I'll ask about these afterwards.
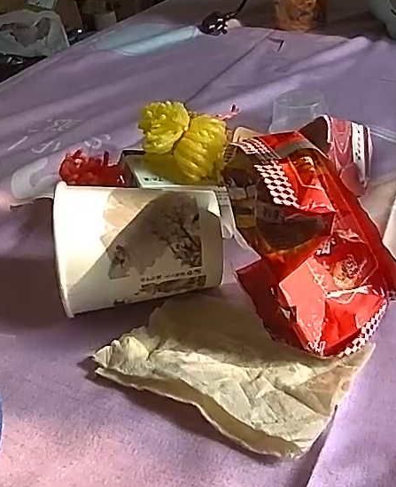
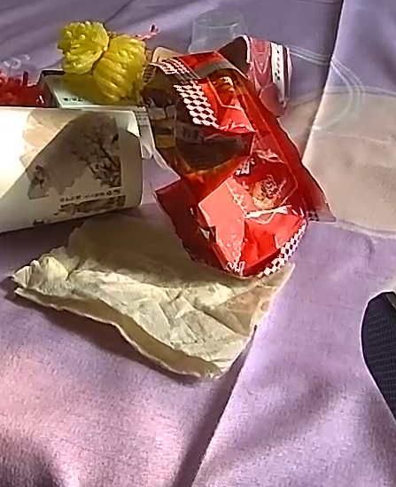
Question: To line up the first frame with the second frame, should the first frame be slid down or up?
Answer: up

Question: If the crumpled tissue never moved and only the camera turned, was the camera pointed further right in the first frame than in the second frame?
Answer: no

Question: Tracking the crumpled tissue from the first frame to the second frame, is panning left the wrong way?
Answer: no

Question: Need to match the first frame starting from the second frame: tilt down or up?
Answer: up

